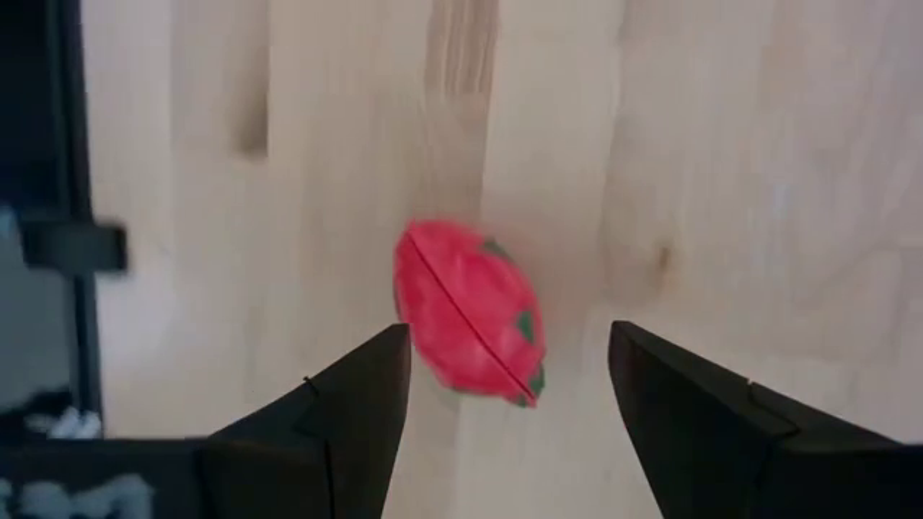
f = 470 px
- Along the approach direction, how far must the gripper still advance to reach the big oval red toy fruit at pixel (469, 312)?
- around 3.9 cm
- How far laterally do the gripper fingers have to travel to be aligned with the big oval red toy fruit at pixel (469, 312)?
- left 0.9 cm
